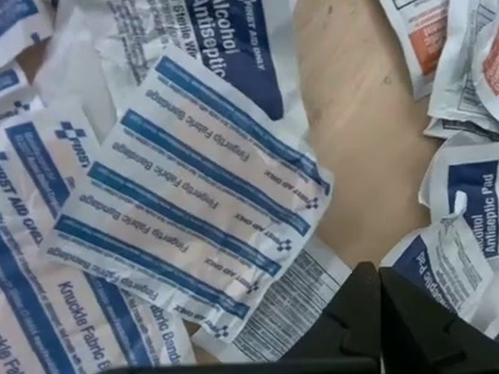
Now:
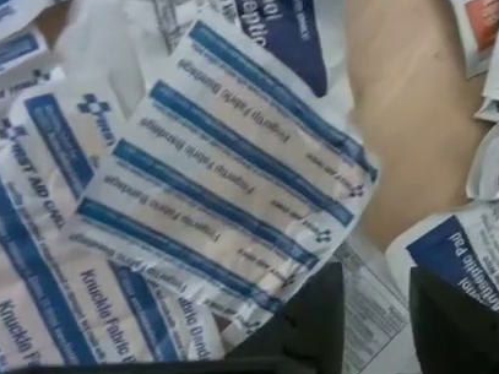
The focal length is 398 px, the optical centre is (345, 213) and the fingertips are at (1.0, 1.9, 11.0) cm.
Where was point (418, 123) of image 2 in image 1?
[371, 140]
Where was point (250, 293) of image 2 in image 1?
[218, 299]
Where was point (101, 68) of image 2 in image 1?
[76, 98]
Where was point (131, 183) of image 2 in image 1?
[105, 201]
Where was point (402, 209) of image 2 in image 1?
[359, 219]
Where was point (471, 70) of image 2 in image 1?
[418, 93]
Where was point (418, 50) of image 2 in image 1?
[368, 76]
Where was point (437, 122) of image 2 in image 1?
[388, 139]
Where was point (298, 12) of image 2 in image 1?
[254, 47]
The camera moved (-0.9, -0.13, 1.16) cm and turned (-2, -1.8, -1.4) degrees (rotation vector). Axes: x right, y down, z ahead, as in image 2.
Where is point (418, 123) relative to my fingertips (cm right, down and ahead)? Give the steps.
Same point in image 1: (371, 140)
Lens distortion: small
With the camera's turn undone = (371, 140) rotated by (2, 1.8, 1.4) degrees = (386, 126)
Disparity in x = 386 - 418 = -32 px
Pixels from centre = 386 - 345 = 41 px
Depth = (focal length * move right - pixels from centre * move ahead) / disparity = (398 * (-0.9) - 41 * 1.16) / (-32) = (-358.2 - 47.56) / (-32) = -405.76 / (-32) = 12.7 cm
Right of the camera = (x - centre x) * depth / focal length = (418 - 345) * 12.7 / 398 = 2.3 cm
Down from the camera = (y - centre y) * depth / focal length = (123 - 213) * 12.7 / 398 = -2.9 cm
Offset = (right, down, depth) - fingertips = (2.3, -2.9, 12.7) - (1.0, 1.9, 11.0) = (1.3, -4.8, 1.7) cm
Between the fingers? no
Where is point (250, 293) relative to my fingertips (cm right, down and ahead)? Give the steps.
Same point in image 1: (218, 299)
Lens distortion: small
With the camera's turn undone = (218, 299) rotated by (2, 1.8, 1.4) degrees = (231, 281)
Disparity in x = 231 - 250 = -19 px
Pixels from centre = 231 - 345 = -114 px
Depth = (focal length * move right - pixels from centre * move ahead) / disparity = (398 * (-0.9) - (-114) * 1.16) / (-19) = (-358.2 - (-132.24)) / (-19) = -225.96 / (-19) = 11.9 cm
Right of the camera = (x - centre x) * depth / focal length = (250 - 345) * 11.9 / 398 = -2.8 cm
Down from the camera = (y - centre y) * depth / focal length = (293 - 213) * 11.9 / 398 = 2.4 cm
Offset = (right, down, depth) - fingertips = (-2.8, 2.4, 11.9) - (1.0, 1.9, 11.0) = (-3.8, 0.5, 0.9) cm
Between the fingers? maybe
